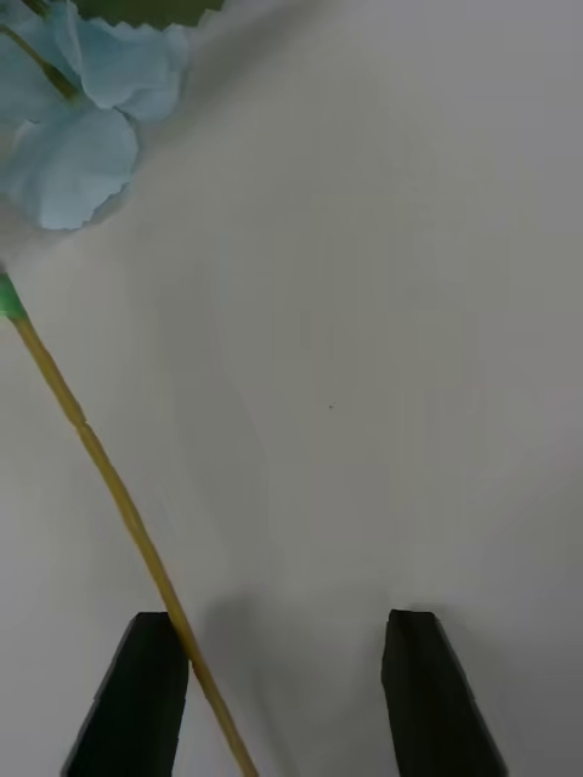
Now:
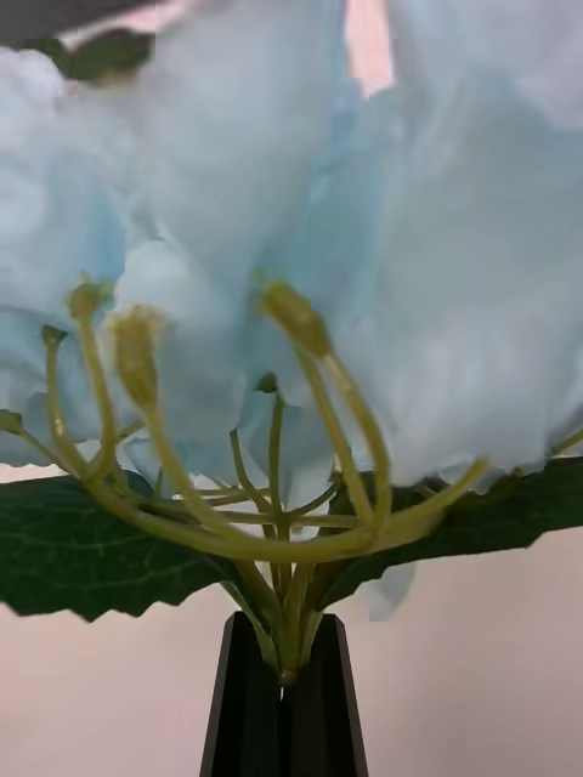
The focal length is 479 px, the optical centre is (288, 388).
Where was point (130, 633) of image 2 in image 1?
out of view
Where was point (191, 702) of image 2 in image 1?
out of view
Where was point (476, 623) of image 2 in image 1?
out of view
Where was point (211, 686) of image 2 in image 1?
out of view
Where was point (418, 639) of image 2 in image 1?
out of view
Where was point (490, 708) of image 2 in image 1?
out of view
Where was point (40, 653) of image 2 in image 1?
out of view
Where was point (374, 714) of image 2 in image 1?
out of view
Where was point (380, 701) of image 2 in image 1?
out of view
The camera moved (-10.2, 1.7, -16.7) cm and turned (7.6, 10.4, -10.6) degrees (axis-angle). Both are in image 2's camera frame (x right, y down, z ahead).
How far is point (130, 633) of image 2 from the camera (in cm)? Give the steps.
In image 1: out of view, so can't triangulate
Depth by eye: about 24.0 cm
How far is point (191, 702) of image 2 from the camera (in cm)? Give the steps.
In image 1: out of view, so can't triangulate
Depth by eye: about 23.4 cm
